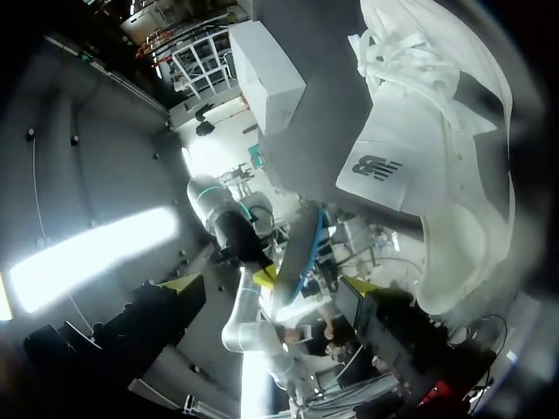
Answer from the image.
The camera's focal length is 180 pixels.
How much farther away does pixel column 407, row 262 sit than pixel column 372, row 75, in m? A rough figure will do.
Close to 1.3 metres.
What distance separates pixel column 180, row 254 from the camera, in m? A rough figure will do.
I'd say 3.4 metres.
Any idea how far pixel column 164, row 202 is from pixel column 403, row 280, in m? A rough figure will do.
Straight line: 4.3 metres.
